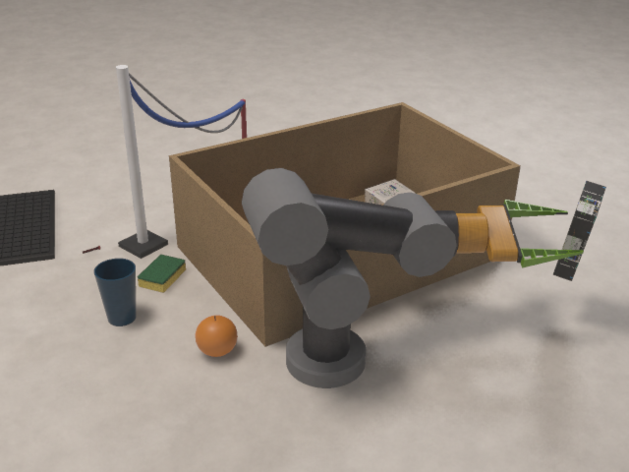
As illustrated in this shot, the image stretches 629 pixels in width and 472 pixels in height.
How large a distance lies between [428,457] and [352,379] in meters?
0.202

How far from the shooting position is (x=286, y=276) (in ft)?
4.500

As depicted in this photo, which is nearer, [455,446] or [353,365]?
[455,446]

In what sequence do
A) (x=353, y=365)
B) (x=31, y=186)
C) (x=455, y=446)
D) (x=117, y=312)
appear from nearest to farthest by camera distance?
(x=455, y=446)
(x=353, y=365)
(x=117, y=312)
(x=31, y=186)

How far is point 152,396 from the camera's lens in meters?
1.311

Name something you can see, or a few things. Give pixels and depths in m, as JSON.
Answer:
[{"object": "sponge", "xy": [161, 273], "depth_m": 1.576}, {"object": "box", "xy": [580, 228], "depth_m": 1.342}, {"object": "keyboard", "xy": [23, 228], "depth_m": 1.744}, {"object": "cup", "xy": [117, 290], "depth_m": 1.419}]

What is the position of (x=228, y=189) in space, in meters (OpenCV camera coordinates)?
(-0.187, -0.102, 1.700)

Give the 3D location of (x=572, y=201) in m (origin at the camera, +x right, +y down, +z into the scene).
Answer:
(0.642, -0.087, 1.915)

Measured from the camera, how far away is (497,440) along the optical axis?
48.43 inches

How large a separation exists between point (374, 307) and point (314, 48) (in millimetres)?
1619

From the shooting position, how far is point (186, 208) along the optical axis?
1594 mm

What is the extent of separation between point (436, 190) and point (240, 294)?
423 millimetres

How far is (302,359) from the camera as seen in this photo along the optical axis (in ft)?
4.400

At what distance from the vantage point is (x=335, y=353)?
132.8 centimetres

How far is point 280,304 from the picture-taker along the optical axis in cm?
139.5

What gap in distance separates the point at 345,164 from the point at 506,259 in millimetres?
601

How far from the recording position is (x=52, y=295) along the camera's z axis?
5.099 feet

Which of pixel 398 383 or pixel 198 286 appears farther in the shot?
pixel 198 286
